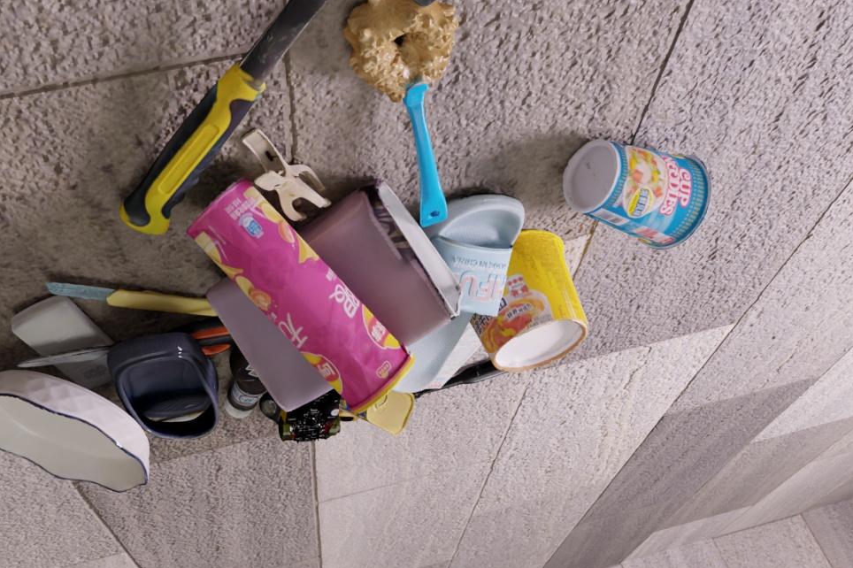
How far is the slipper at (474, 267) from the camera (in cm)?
82.6
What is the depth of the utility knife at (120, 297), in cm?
78.9
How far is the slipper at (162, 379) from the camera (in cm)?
85.9
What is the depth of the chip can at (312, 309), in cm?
68.3
